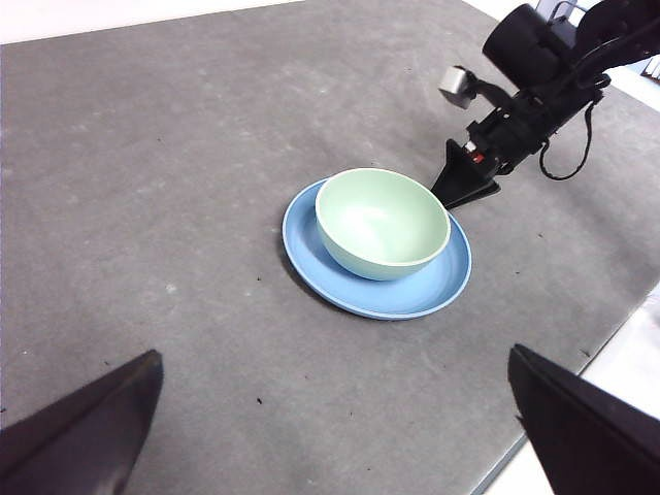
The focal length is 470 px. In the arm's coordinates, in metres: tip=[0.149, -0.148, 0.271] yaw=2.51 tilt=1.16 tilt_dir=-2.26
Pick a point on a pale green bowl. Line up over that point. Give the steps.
Pale green bowl: pixel (382, 221)
Where the gripper would land: below the picture
Offset right in the picture: about 0.082 m
Offset up in the picture: about 0.334 m
Picture right, in the arm's axes = (cos(yaw), sin(yaw)) = (cos(2.51), sin(2.51)) = (-0.807, 0.590)
Picture up, in the arm's axes = (-sin(yaw), cos(yaw)) = (-0.590, -0.807)
Move = offset right * picture right + offset up * picture up = 0.082 * (-0.807, 0.590) + 0.334 * (-0.590, -0.807) = (-0.263, -0.221) m
Goal = tip + move = (0.149, -0.148) + (-0.263, -0.221) = (-0.114, -0.369) m
Distance to move = sqrt((-0.263)^2 + (-0.221)^2) = 0.344 m
Already lined up (within 0.02 m)? 0.344 >= 0.02, so no
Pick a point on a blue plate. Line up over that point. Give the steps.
Blue plate: pixel (413, 299)
Where the gripper would land: below the picture
Offset right in the picture: about 0.107 m
Offset up in the picture: about 0.227 m
Picture right, in the arm's axes = (cos(yaw), sin(yaw)) = (cos(2.51), sin(2.51)) = (-0.807, 0.590)
Picture up, in the arm's axes = (-sin(yaw), cos(yaw)) = (-0.590, -0.807)
Move = offset right * picture right + offset up * picture up = 0.107 * (-0.807, 0.590) + 0.227 * (-0.590, -0.807) = (-0.220, -0.120) m
Goal = tip + move = (0.149, -0.148) + (-0.220, -0.120) = (-0.071, -0.268) m
Distance to move = sqrt((-0.220)^2 + (-0.120)^2) = 0.251 m
Already lined up (within 0.02 m)? 0.251 >= 0.02, so no
